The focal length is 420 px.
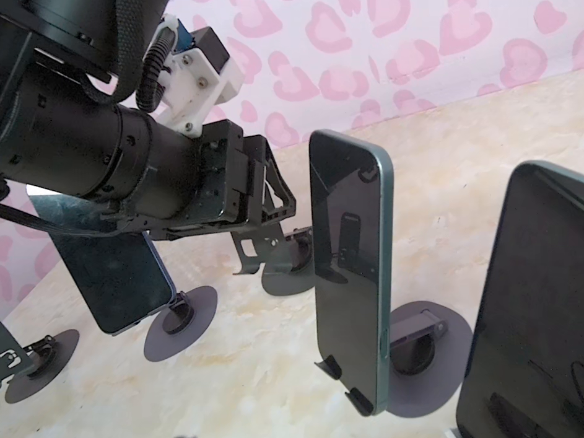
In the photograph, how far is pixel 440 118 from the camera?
1.631ft

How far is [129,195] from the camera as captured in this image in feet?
0.913

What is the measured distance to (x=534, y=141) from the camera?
37.6 cm

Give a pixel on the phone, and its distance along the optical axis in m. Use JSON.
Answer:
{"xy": [560, 339], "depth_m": 0.146}

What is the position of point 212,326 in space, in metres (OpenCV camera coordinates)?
(-0.071, 0.100, 0.436)

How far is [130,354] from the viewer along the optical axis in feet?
1.557

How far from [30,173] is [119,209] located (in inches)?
2.30

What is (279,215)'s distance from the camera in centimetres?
35.7

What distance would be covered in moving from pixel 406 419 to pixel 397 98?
438 millimetres

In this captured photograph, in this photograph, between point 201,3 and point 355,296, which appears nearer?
point 355,296

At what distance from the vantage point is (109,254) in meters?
0.413

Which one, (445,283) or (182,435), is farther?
(182,435)

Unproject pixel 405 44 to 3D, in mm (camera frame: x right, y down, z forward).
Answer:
(151, -214, 529)

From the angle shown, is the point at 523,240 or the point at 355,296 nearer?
the point at 523,240

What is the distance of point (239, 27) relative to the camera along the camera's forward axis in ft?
2.027

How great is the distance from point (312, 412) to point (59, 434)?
0.268 meters

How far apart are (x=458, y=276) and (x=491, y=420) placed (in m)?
0.139

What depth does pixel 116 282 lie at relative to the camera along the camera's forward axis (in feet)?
1.356
